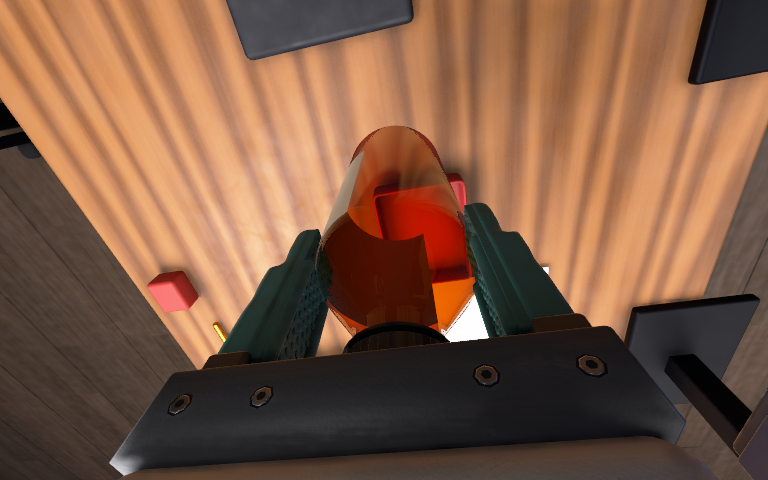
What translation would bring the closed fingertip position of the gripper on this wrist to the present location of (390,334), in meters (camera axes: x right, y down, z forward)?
(-0.003, 0.024, -0.068)

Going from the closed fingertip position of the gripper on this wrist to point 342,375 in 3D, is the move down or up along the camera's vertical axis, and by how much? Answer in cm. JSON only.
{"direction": "down", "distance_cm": 2.6}

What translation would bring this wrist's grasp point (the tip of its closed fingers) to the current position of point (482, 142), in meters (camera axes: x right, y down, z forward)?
(0.100, -0.105, 0.185)

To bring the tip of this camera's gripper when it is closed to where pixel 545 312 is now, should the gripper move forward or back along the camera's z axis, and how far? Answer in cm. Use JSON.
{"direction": "back", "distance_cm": 7.4}

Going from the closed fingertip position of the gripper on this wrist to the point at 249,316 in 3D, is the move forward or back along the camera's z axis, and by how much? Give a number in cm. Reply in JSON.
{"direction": "back", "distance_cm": 5.2}

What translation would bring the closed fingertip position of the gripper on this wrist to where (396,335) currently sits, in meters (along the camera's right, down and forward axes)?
(-0.002, 0.024, -0.069)

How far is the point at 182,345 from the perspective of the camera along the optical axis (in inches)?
20.26

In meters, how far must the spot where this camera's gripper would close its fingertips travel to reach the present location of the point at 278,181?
0.260

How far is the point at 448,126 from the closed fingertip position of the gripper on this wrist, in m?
0.224

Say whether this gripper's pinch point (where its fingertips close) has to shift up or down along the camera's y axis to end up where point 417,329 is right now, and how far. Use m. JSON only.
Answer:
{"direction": "down", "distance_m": 0.024}

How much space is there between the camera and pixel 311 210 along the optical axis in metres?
0.386

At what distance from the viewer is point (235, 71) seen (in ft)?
1.029

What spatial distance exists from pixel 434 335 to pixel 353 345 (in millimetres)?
23

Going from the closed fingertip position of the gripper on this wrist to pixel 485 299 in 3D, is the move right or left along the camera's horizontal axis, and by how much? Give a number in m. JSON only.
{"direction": "right", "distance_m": 0.033}

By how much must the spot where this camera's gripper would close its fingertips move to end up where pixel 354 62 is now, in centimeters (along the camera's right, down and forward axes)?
(-3.3, -17.2, 15.3)

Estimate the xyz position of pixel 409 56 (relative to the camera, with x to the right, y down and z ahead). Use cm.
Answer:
(2.4, -17.4, 30.2)

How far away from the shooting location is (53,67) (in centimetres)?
31.8

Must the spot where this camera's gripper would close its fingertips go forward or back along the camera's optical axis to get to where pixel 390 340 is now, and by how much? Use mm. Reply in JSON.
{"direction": "back", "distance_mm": 70}

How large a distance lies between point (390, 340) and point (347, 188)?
86mm
